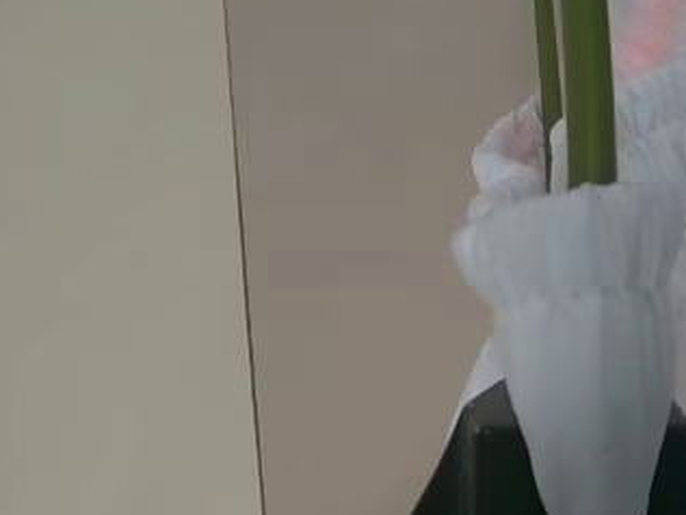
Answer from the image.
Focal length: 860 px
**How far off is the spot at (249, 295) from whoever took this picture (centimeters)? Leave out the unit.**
31.0

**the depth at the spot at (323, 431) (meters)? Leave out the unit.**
0.269

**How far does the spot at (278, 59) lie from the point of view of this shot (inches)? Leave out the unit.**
14.1

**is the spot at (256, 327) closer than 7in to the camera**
Nope.

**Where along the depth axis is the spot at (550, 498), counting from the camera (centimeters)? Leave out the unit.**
6.0

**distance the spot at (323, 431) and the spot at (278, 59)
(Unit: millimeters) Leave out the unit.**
162

